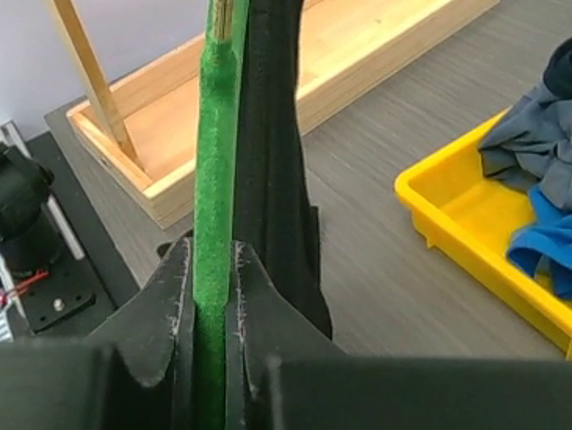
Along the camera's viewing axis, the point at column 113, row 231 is 68 cm out.
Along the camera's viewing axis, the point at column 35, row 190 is 58 cm out.
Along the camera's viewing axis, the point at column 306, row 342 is 9 cm out.
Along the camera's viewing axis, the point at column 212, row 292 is 10 cm out.
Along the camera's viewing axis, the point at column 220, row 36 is 10 cm out.
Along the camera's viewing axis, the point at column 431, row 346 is 52 cm out.
